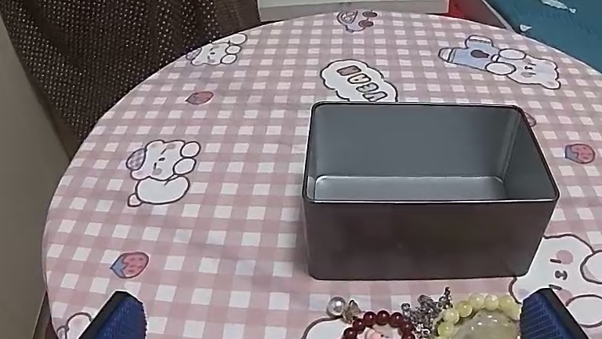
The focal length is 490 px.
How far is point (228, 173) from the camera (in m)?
0.375
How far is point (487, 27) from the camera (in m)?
0.578
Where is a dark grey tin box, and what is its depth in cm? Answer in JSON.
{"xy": [437, 215], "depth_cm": 25.8}
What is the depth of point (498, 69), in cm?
50.1
